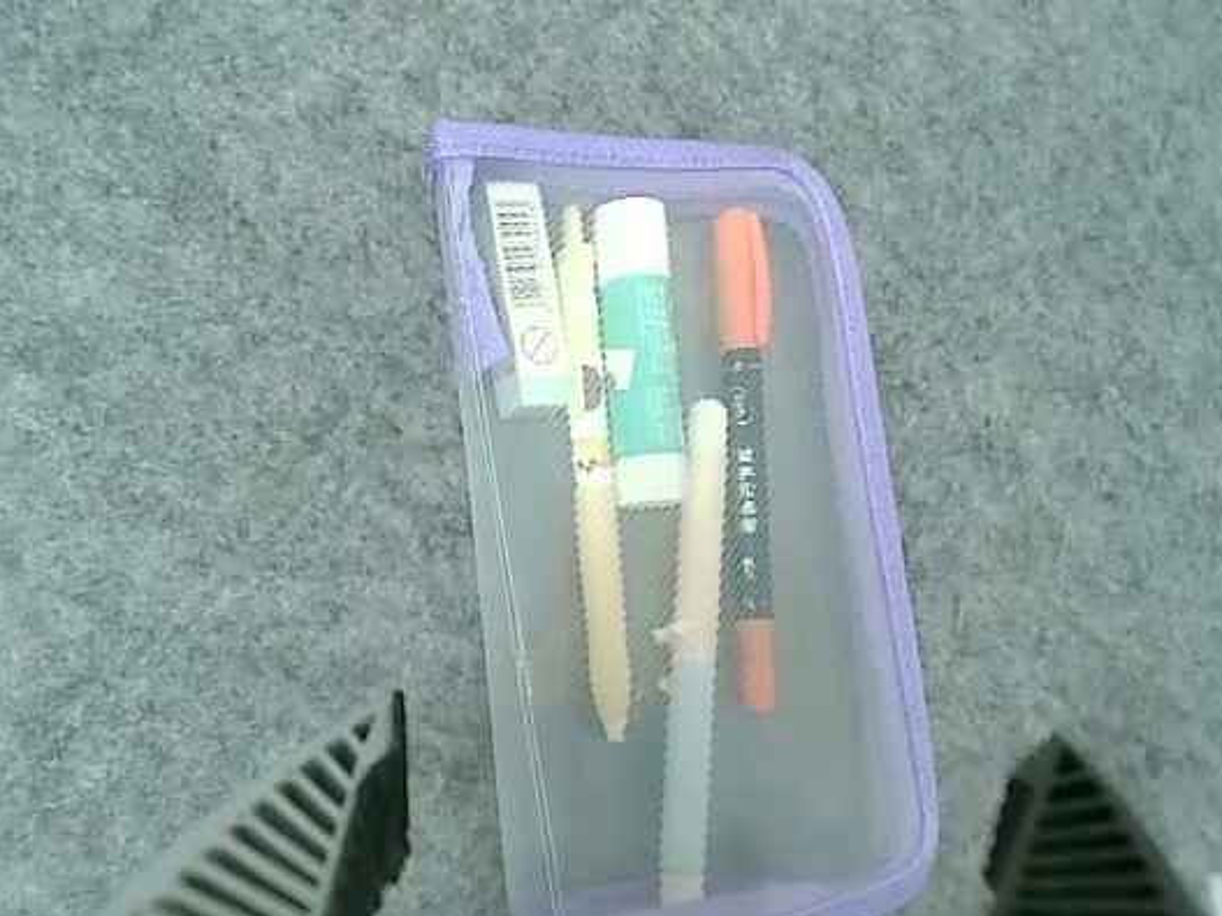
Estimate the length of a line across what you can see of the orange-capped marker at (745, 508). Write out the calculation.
Physical size ≈ 14.3 cm
Opposite edges: (742, 209), (748, 708)
Size in the image = √((748 − 742)² + (708 − 209)²) = 499 px
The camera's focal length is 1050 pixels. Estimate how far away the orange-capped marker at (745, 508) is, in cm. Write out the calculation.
Depth = focal length × physical size ÷ size in the image = 1050 × 14.3 ÷ 499 = 30.1 cm
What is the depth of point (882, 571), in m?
0.307
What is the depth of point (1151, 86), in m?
0.350
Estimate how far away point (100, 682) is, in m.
0.247
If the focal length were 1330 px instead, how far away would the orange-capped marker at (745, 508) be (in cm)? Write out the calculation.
Depth = focal length × physical size ÷ size in the image = 1330 × 14.3 ÷ 499 = 38.1 cm
